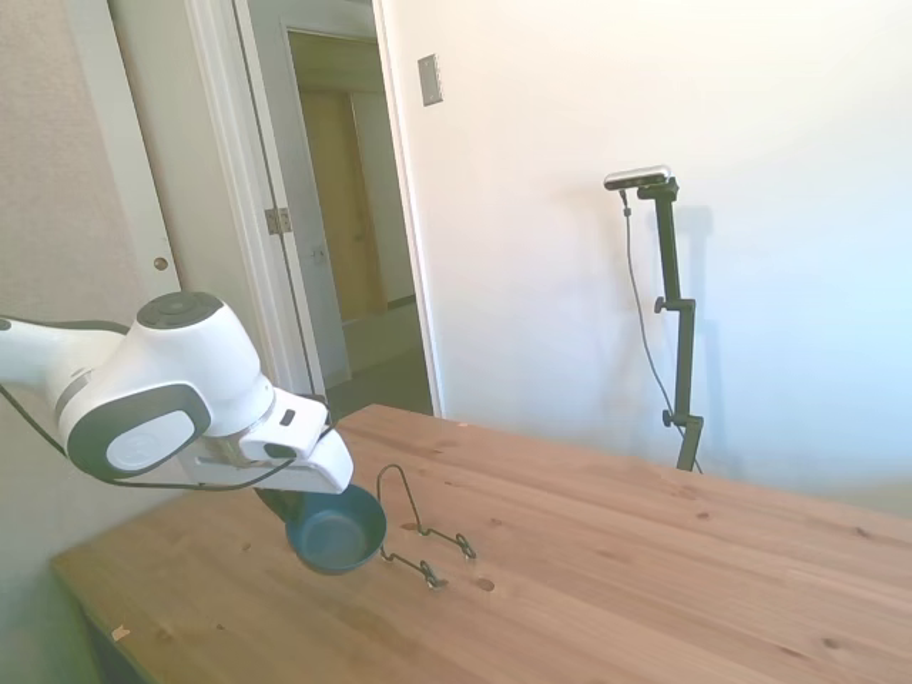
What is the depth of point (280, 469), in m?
0.618
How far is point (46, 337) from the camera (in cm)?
51.6
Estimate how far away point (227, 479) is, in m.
0.650
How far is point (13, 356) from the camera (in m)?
0.495
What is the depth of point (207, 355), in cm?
49.8
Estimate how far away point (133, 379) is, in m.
0.472
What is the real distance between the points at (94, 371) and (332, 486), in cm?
25.9
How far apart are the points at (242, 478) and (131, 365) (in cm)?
21.8
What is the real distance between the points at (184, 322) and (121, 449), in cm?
11.6
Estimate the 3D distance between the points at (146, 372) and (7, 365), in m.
0.133
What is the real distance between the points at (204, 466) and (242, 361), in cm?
18.9
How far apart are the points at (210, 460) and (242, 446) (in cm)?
10.3
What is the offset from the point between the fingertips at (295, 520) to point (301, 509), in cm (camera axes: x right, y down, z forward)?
0.9, -1.7, -0.7
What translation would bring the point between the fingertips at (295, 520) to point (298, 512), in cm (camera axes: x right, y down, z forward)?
0.8, -1.6, -1.7
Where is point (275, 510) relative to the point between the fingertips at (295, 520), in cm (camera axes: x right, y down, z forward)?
-1.6, -2.1, -2.9
